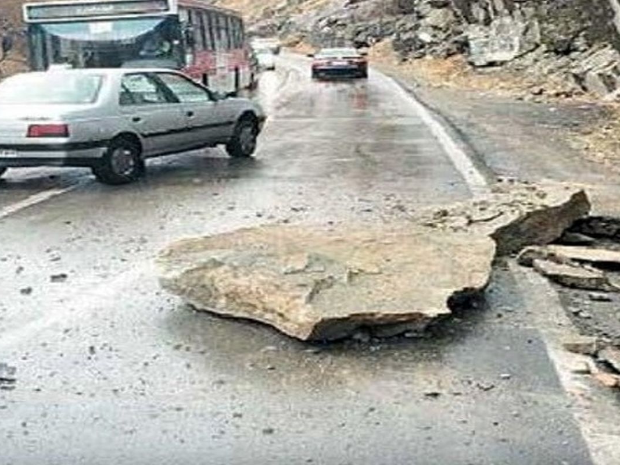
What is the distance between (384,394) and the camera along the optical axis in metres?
5.19

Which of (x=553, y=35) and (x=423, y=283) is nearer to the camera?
(x=423, y=283)

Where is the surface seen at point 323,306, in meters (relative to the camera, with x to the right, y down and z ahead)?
(0.08, 0.42, 6.05)

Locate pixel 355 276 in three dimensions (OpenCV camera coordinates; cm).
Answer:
(28, 28, 656)

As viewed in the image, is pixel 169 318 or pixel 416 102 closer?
pixel 169 318

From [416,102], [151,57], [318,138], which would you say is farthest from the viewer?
[416,102]

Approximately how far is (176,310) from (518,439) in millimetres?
2760

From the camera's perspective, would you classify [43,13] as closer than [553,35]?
Yes

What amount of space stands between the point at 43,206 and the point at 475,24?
35.5m

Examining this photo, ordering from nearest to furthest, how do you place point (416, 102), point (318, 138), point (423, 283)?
point (423, 283), point (318, 138), point (416, 102)

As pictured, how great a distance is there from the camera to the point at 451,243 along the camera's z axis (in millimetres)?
7581

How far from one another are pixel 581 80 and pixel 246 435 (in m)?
25.4

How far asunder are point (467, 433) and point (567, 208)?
452 centimetres

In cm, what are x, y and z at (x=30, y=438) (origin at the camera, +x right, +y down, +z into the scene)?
(-123, 90, 462)

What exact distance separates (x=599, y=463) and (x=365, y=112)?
19614 millimetres

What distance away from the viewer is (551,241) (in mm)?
8550

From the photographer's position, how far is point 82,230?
9.46 m

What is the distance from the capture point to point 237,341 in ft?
19.8

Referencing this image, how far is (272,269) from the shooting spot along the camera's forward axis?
6.67 m

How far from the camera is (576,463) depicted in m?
4.35

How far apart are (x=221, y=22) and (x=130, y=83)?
15.2m

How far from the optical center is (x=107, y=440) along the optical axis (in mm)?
4594

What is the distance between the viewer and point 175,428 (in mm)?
4738
